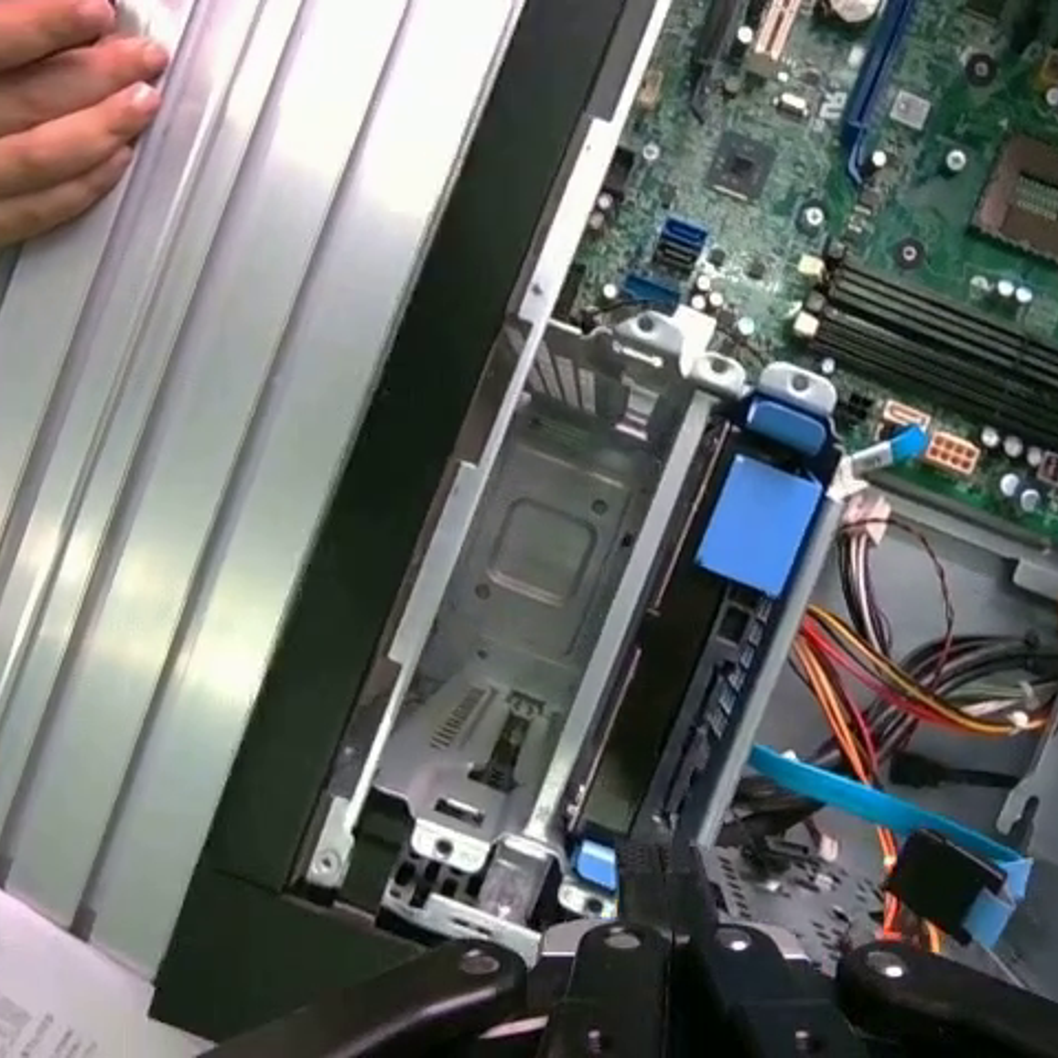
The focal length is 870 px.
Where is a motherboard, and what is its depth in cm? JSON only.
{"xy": [878, 186], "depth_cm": 33.0}
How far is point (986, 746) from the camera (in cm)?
34.6
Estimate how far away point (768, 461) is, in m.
0.195
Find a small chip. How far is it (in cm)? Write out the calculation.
Location: (741, 166)
Edge pixels: (730, 195), (751, 139)
Span in the image = sqrt((751 - 730)^2 + (195 - 139)^2) = 60 px
Physical span ≈ 2.3 cm
Depth = focal length * physical span / span in the image = 870 * 2.3 / 60 = 33.3 cm
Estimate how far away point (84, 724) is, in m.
0.355
